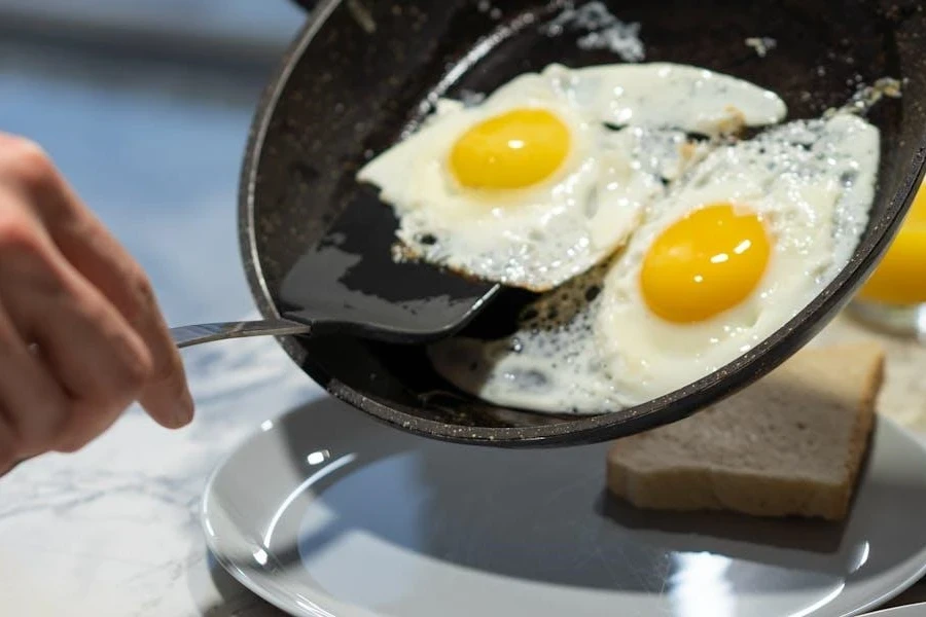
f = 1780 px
**How far from the camera would you say the black spatula blade at (377, 284) is?**
That's 58.7 centimetres.

**What's the range from the camera to the egg yolk at (705, 263)?**
Depth: 56.9 centimetres.

**At what distance from the camera does the egg white at (579, 186) appear?**
Somewhere near 61.6 centimetres.

**please estimate depth for the fried egg at (688, 277)**
Around 56.9 centimetres.

**The egg white at (579, 186) and the egg yolk at (705, 263): distance?**
approx 6.6 centimetres

**If I'm looking through this camera, how far away is the point at (86, 347)?**
That's 42.9 centimetres.

**Find the depth of the point at (667, 518).**
56.3 centimetres or so.

**What's the distance from my viewpoint to the point at (294, 456)?**
59.1 centimetres, roughly.

